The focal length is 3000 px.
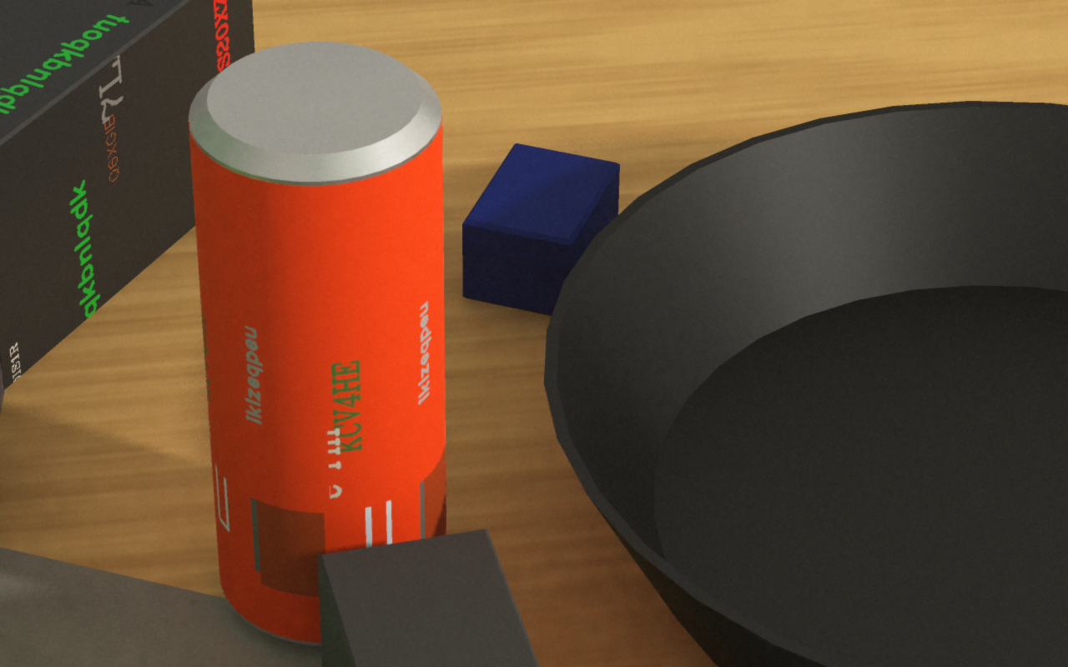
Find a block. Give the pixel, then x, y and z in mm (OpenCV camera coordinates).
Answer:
(535, 226), at (0, -28, 784)

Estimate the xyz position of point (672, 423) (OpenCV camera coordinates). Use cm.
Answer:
(3.5, 2.3, 75.0)

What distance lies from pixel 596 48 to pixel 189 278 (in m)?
0.166

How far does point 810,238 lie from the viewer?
31.01 inches

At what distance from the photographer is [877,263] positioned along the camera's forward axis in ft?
2.608

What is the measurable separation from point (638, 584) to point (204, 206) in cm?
15.0

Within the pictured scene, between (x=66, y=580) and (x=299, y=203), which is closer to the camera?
(x=299, y=203)

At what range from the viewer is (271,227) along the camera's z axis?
616mm

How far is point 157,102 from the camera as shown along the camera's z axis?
0.790m

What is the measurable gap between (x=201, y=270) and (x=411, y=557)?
76 mm

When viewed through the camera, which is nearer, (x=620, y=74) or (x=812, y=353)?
(x=812, y=353)

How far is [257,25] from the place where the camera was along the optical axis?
0.916 m

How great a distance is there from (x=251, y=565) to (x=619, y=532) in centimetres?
8.6

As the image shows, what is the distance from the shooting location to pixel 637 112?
878 mm

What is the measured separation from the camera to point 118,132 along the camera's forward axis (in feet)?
2.550

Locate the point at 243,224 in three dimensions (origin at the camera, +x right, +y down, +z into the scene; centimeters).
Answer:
(-6.0, -2.2, 61.9)

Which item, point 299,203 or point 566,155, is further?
point 566,155

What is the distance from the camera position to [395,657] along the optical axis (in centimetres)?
62.0
